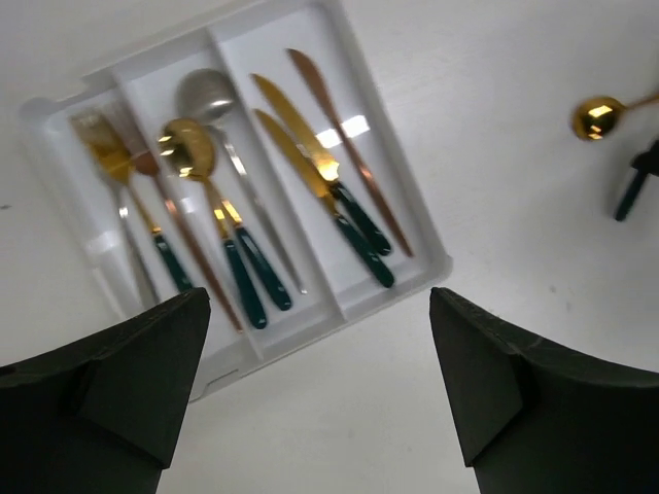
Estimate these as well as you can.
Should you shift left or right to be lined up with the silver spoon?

left

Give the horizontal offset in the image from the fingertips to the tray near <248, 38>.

About 64 mm left, I think.

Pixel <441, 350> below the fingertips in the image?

Yes.

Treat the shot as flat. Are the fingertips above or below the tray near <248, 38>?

The fingertips appear below the tray near <248, 38> in the shot.

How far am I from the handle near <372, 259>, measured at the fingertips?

The handle near <372, 259> is 221 mm away.

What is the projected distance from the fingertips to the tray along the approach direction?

Looks like 274 mm.

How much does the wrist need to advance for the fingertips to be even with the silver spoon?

Approx. 227 mm.

